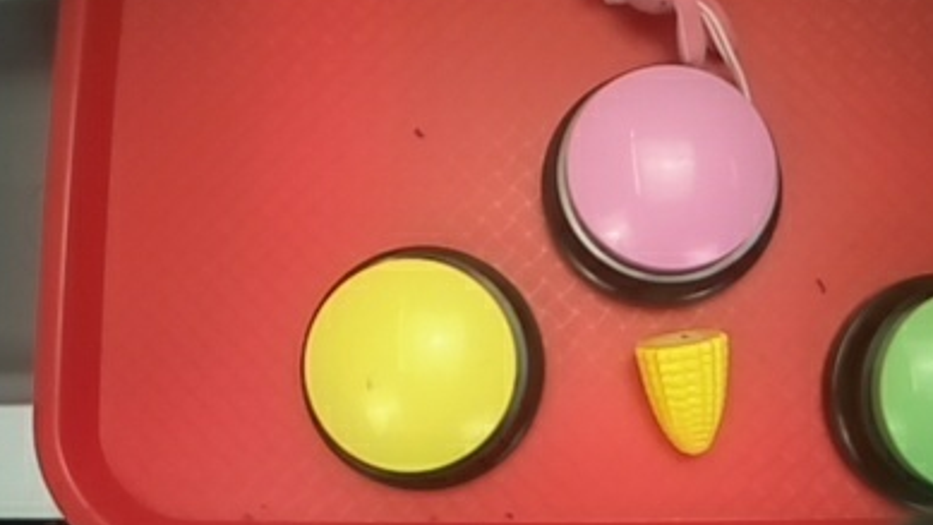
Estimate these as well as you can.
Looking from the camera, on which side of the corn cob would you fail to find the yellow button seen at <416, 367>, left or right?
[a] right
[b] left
a
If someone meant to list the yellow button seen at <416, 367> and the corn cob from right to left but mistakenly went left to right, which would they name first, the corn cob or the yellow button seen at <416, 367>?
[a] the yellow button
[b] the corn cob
a
